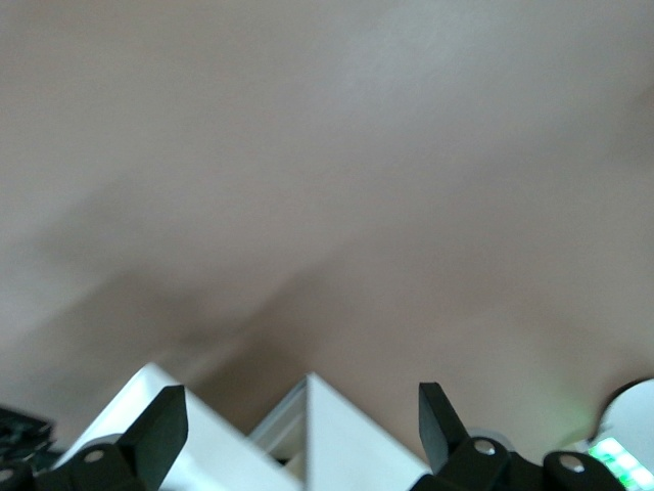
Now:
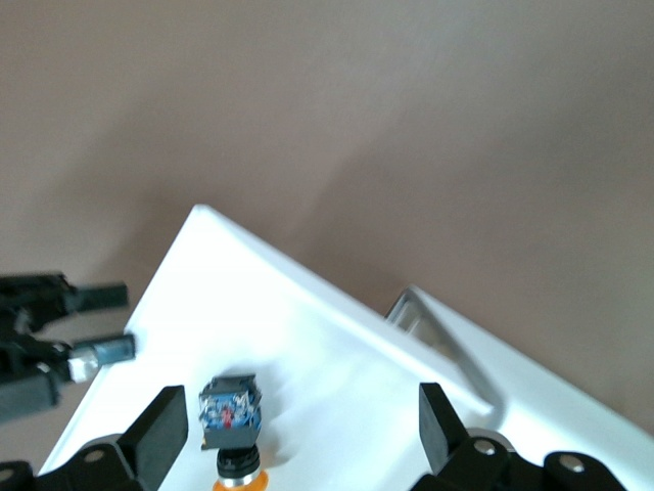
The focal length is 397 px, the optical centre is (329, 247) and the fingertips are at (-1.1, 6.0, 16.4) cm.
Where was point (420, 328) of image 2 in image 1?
[291, 434]
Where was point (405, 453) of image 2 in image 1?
out of view
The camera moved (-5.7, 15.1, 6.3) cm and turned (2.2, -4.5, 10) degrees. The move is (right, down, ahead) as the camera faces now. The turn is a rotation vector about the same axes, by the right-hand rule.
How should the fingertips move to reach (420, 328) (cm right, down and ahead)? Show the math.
Same point in image 1: (291, 434)
Lens distortion: small
With the camera's turn undone = (291, 434) rotated by (-2.2, 4.5, -10) degrees = (357, 454)
Parallax in y = 454 - 328 = 126 px
Pixels from centre = 454 - 247 = 207 px
Depth = (focal length * move down - pixels from centre * move ahead) / parallax = (397 * 15.1 - 207 * 6.3) / 126 = (5994.7 - 1304.1) / 126 = 4690.6 / 126 = 37.2 cm
Right of the camera = (x - centre x) * depth / focal length = (420 - 329) * 37.2 / 397 = 8.5 cm
Down from the camera = (y - centre y) * depth / focal length = (328 - 247) * 37.2 / 397 = 7.6 cm
Offset = (right, down, depth) - fingertips = (8.5, 7.6, 37.2) - (-1.1, 6.0, 16.4) = (9.6, 1.6, 20.8) cm
If I closed now, would that point be between the fingertips? no
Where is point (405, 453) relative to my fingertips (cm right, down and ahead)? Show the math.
Same point in image 1: out of view, so can't triangulate
Depth by eye ~ 29.1 cm
Right of the camera ~ 5.6 cm
Down from the camera ~ 15.3 cm
Offset = (right, down, depth) - fingertips = (5.6, 15.3, 29.1) - (-1.1, 6.0, 16.4) = (6.7, 9.3, 12.7) cm
If I closed now, would that point be between the fingertips? no
